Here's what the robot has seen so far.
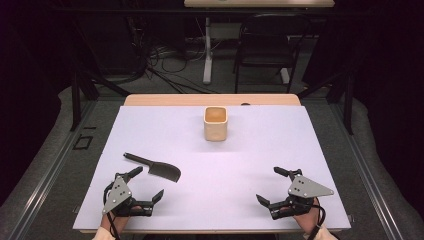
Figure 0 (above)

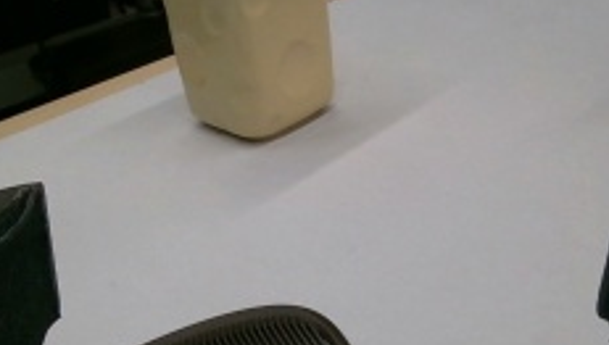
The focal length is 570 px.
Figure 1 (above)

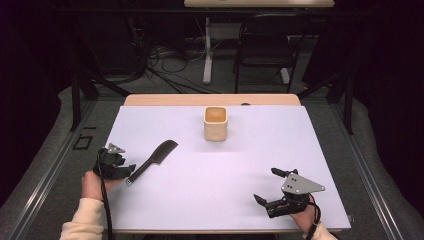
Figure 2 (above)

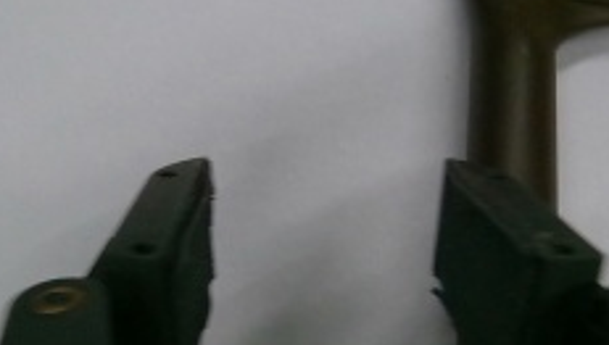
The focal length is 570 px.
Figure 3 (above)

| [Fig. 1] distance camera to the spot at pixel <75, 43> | 56.5 inches |
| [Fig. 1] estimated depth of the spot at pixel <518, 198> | 11.1 inches |
